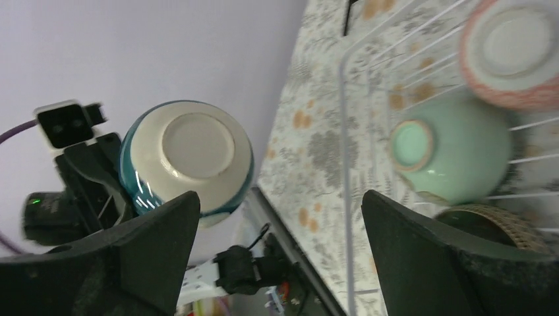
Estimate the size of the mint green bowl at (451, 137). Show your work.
Actual size ~ 10.5 cm
Edges: (433, 99), (475, 201)
Size in pixels = sqrt((475 - 433)**2 + (201 - 99)**2) = 110 px
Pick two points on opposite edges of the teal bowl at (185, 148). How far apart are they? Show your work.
Actual size ~ 10.3 cm
Edges: (120, 148), (253, 175)
Size in pixels = sqrt((253 - 120)**2 + (175 - 148)**2) = 136 px
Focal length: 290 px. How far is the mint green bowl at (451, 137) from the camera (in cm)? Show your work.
Depth = focal length * actual size / size in pixels = 290 * 10.5 / 110 = 27.7 cm
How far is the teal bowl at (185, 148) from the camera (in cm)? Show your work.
Depth = focal length * actual size / size in pixels = 290 * 10.3 / 136 = 22.0 cm
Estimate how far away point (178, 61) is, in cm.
66.1
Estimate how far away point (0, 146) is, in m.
0.59
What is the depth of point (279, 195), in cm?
69.5
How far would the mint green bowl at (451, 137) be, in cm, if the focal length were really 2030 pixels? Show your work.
Depth = focal length * actual size / size in pixels = 2030 * 10.5 / 110 = 193.8 cm
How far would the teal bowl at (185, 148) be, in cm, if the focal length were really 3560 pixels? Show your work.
Depth = focal length * actual size / size in pixels = 3560 * 10.3 / 136 = 269.6 cm
